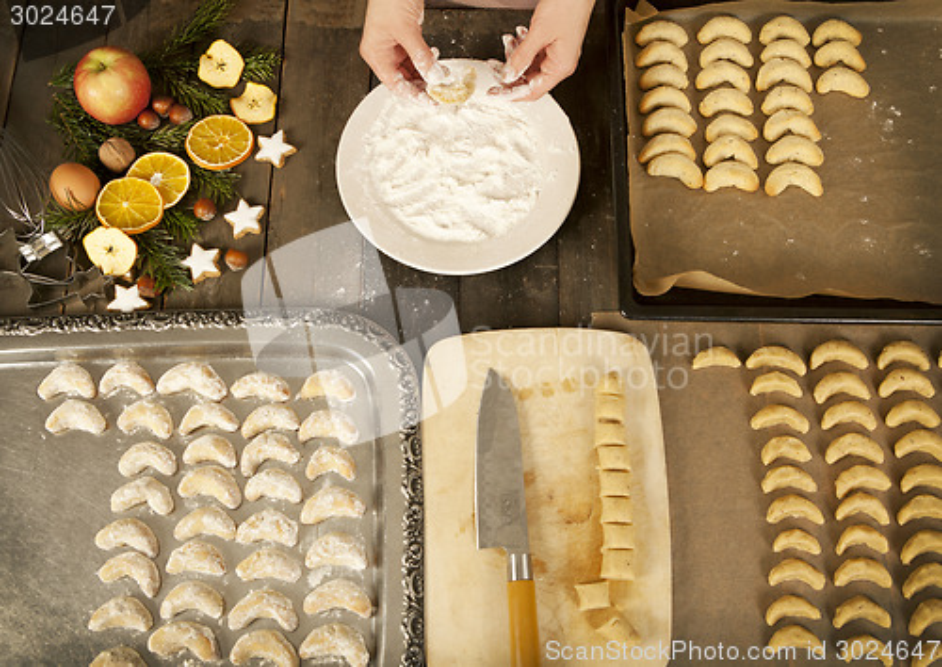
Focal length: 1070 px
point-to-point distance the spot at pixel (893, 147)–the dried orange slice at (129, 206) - 735 millimeters
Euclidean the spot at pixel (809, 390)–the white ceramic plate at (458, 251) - 345 millimeters
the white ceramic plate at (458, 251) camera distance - 1001 millimeters
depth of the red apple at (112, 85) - 1031 millimeters
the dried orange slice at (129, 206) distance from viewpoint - 1026 millimeters
